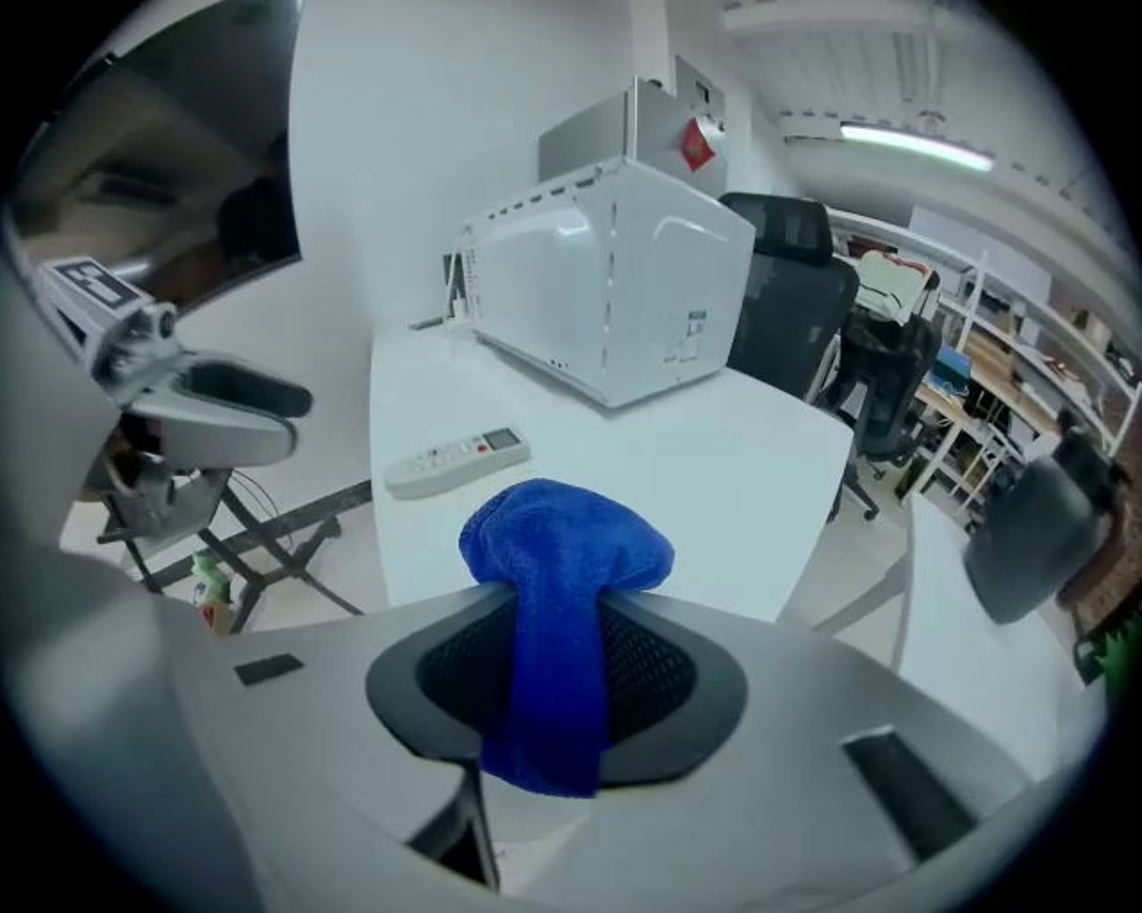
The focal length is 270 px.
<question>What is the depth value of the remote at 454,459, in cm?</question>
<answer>22.1 centimetres.</answer>
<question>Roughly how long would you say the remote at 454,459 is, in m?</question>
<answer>0.127 metres.</answer>
